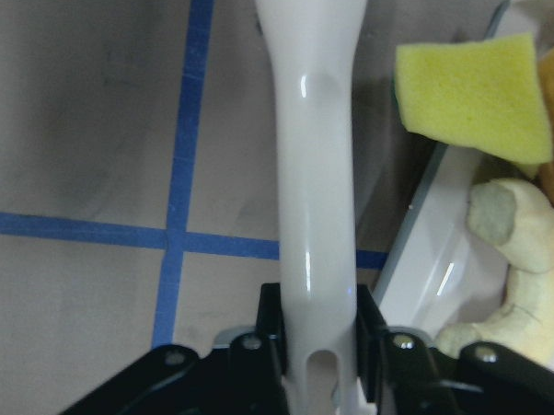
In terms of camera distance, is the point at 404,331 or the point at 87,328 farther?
the point at 87,328

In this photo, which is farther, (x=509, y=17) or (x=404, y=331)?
(x=509, y=17)

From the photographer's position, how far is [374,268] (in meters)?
0.232

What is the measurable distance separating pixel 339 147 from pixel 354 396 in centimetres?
7.9

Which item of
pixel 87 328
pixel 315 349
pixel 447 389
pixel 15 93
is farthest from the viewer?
pixel 87 328

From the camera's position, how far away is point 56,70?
0.611 feet

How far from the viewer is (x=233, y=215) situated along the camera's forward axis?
21.3 centimetres

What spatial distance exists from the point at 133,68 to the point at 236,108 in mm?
48

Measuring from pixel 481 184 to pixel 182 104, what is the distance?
0.148m

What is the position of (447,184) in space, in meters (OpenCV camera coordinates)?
(0.084, -0.011, 0.209)

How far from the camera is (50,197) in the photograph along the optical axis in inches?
7.69

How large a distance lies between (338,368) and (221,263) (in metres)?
0.095

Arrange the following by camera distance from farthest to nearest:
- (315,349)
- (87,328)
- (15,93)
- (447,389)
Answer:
(87,328) > (15,93) > (315,349) > (447,389)

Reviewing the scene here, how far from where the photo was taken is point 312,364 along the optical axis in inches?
5.61

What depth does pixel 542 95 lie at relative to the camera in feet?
0.556

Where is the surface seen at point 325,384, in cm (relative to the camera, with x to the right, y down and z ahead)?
(1.6, 6.0, 14.5)

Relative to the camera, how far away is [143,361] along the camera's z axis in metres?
0.105

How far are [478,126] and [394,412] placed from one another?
12.9cm

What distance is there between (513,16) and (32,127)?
0.234m

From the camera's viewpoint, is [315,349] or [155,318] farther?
[155,318]

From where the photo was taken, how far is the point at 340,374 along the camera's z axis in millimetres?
136

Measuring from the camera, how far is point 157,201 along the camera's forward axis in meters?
0.205

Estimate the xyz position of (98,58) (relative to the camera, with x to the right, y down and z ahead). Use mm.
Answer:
(-78, -65, 188)
